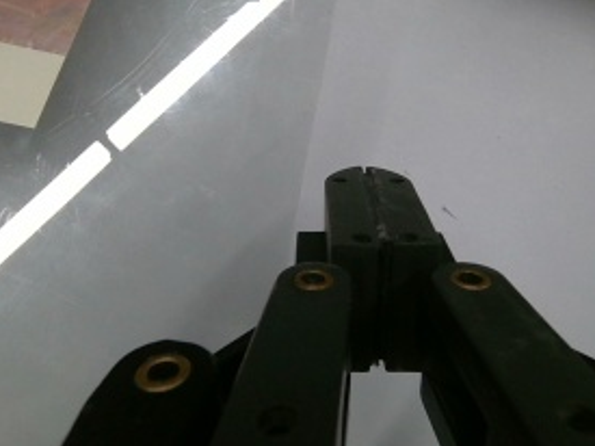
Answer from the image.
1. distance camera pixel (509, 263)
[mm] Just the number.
147
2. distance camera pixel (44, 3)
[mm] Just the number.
129
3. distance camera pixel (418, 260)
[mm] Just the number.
81
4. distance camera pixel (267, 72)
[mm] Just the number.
174
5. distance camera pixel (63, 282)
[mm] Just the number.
129
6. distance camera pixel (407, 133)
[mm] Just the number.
168
